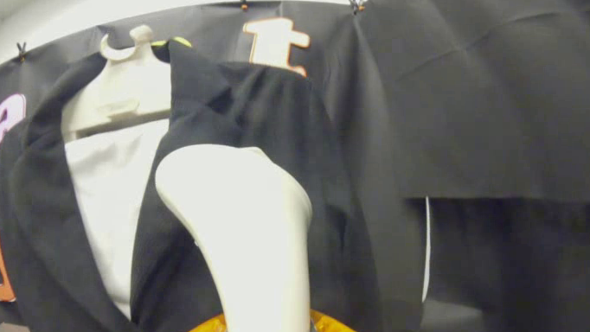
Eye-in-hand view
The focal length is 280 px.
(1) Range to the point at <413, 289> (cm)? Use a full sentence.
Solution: Seen from the camera, the point at <413, 289> lies at a depth of 68.8 cm.
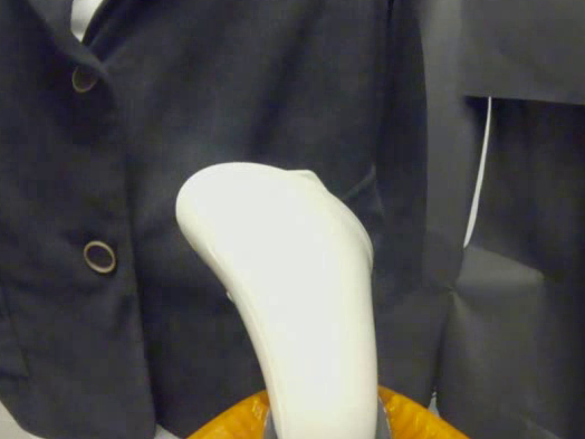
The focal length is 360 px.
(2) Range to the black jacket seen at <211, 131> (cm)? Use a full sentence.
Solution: Seen from the camera, the black jacket seen at <211, 131> lies at a depth of 19.6 cm.
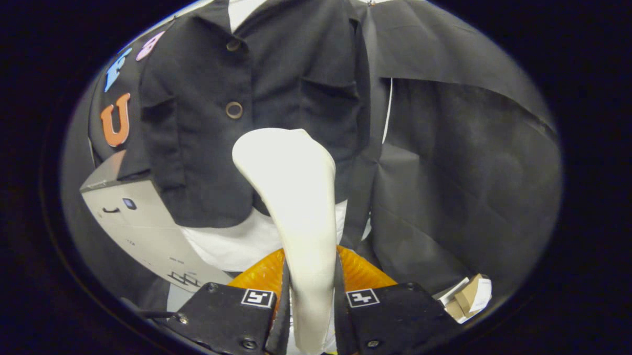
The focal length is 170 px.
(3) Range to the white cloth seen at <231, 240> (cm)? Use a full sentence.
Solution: Seen from the camera, the white cloth seen at <231, 240> lies at a depth of 24.4 cm.
